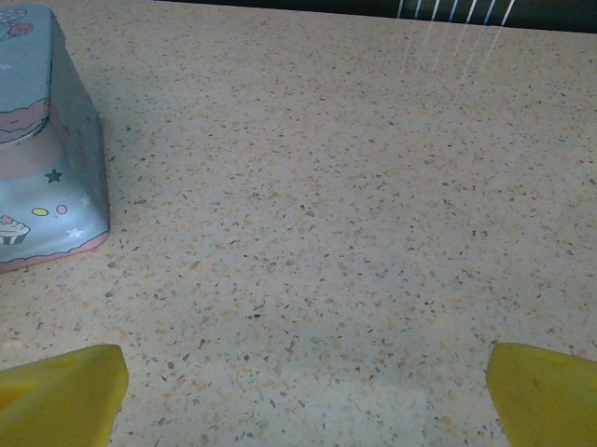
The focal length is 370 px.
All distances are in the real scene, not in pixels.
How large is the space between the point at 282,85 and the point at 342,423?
251mm

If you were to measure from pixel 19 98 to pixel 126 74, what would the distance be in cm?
17.2

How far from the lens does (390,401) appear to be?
154 millimetres

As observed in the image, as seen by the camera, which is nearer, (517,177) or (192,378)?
(192,378)

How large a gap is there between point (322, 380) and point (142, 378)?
7.8 centimetres

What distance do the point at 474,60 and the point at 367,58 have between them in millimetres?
100

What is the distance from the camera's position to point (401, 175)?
9.37 inches

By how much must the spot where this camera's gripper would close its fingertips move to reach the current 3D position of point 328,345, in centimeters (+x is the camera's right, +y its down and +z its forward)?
(1.2, 2.0, 7.5)

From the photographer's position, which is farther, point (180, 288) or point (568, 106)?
point (568, 106)

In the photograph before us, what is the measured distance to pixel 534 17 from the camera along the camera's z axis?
387 mm

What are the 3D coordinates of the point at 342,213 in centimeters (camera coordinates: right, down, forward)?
(2.5, -0.8, 21.7)

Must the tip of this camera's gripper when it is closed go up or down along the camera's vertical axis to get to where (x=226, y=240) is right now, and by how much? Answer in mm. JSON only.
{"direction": "up", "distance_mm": 27}

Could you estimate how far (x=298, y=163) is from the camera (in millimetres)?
243

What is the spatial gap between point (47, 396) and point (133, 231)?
147 mm

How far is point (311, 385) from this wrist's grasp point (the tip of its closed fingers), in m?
0.072

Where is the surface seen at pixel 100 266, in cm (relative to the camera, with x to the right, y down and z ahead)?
(-10.5, 2.1, 19.0)

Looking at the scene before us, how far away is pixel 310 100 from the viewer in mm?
288

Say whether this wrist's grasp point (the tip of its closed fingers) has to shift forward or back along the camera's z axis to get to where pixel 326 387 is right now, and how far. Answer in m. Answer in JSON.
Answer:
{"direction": "forward", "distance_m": 0.063}

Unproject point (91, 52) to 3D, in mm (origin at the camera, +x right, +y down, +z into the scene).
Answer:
(-187, -157, 325)

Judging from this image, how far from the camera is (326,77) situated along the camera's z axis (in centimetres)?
30.9

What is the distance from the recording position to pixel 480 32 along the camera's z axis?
373 mm

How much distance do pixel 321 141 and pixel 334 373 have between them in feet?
0.520

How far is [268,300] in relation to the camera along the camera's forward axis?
0.181 m

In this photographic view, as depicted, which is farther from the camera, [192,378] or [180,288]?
[180,288]

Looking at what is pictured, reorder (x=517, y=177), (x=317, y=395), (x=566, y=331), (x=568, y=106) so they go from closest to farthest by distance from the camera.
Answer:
(x=317, y=395) → (x=566, y=331) → (x=517, y=177) → (x=568, y=106)

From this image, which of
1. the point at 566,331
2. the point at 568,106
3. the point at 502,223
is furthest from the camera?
the point at 568,106

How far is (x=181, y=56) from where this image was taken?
0.325 m
